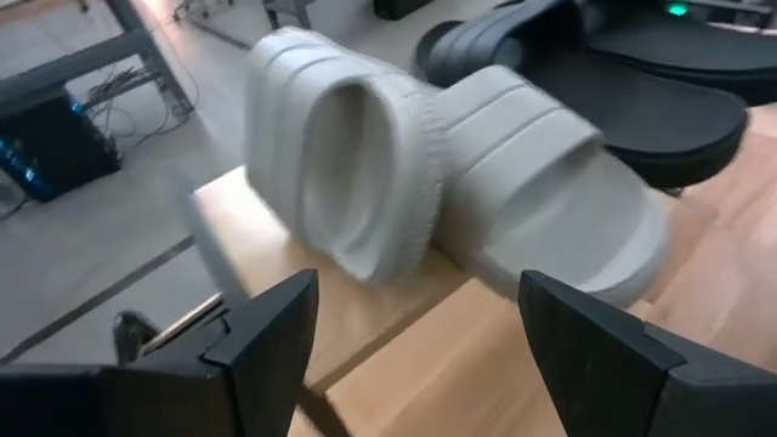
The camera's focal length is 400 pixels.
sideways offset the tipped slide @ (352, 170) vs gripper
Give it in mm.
Something like 29 millimeters left.

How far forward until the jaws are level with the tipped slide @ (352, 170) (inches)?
Around 3.4 inches forward.

